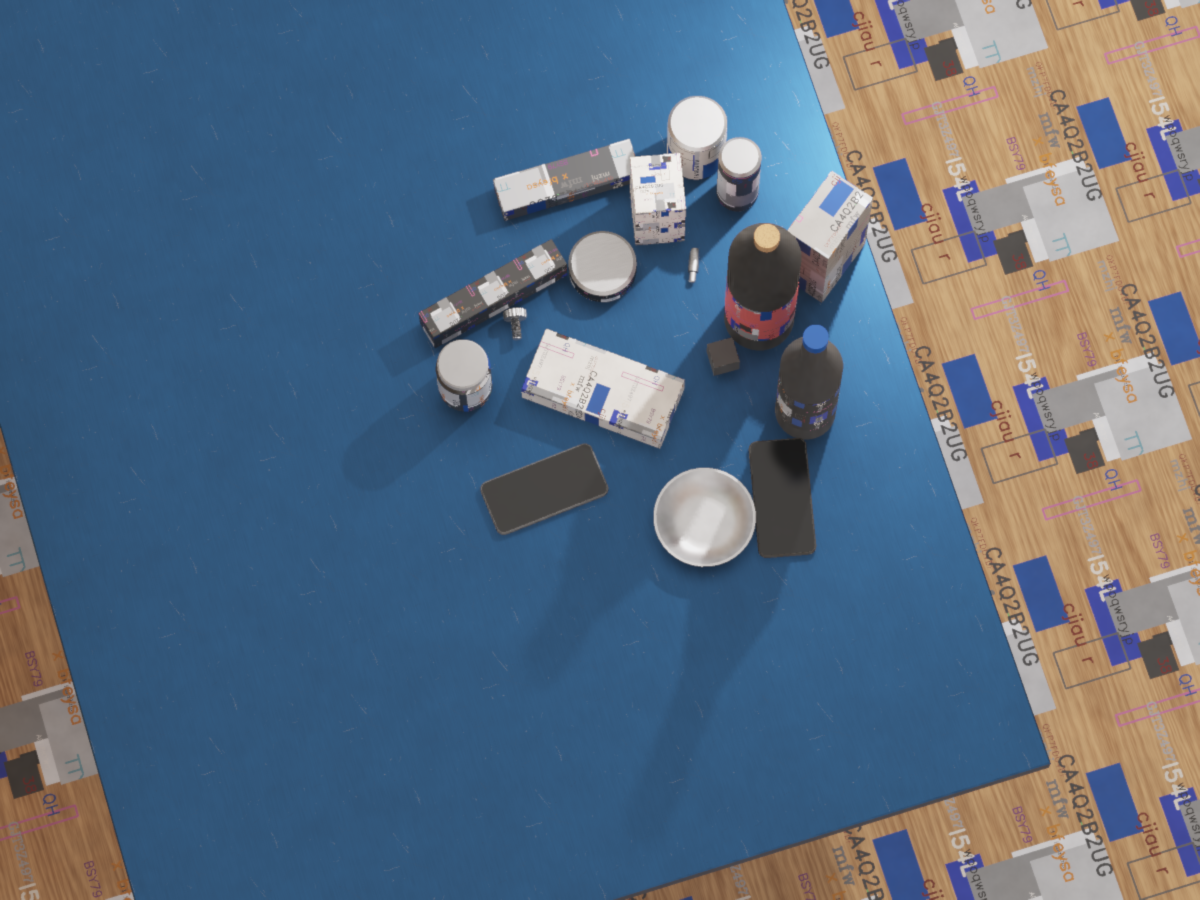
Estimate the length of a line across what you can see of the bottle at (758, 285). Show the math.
Physical span ≈ 8.6 cm
Edges: (726, 283), (797, 289)
Span in pixels = √((797 − 726)² + (289 − 283)²) = 71 px
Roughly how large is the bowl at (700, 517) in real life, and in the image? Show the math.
Physical span ≈ 12.4 cm
Edges: (654, 517), (755, 517)
Span in pixels = 755 − 654 = 101 px
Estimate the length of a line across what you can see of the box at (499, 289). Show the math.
Physical span ≈ 19.4 cm
Edges: (425, 331), (561, 255)
Span in pixels = √((561 − 425)² + (331 − 255)²) = 156 px
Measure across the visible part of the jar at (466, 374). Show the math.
Physical span ≈ 6.5 cm
Edges: (437, 378), (490, 372)
Span in pixels = √((490 − 437)² + (378 − 372)²) = 53 px
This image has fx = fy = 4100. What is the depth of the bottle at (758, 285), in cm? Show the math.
Distance from the camera = focal length × physical span / span in pixels = 4100 × 8.6 / 71 = 496.6 cm
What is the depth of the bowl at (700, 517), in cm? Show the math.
Distance from the camera = focal length × physical span / span in pixels = 4100 × 12.4 / 101 = 503.4 cm
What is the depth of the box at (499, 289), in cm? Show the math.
Distance from the camera = focal length × physical span / span in pixels = 4100 × 19.4 / 156 = 509.9 cm
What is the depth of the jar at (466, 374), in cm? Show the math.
Distance from the camera = focal length × physical span / span in pixels = 4100 × 6.5 / 53 = 502.8 cm
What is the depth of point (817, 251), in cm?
498.8
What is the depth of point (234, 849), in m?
4.964
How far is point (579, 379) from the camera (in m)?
5.086
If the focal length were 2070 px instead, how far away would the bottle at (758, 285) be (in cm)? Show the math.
Distance from the camera = focal length × physical span / span in pixels = 2070 × 8.6 / 71 = 250.7 cm
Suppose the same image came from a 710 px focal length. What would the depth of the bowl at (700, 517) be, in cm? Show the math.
Distance from the camera = focal length × physical span / span in pixels = 710 × 12.4 / 101 = 87.2 cm
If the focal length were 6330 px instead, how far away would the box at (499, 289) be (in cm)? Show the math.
Distance from the camera = focal length × physical span / span in pixels = 6330 × 19.4 / 156 = 787.2 cm
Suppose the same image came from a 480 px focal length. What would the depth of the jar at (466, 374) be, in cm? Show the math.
Distance from the camera = focal length × physical span / span in pixels = 480 × 6.5 / 53 = 58.9 cm
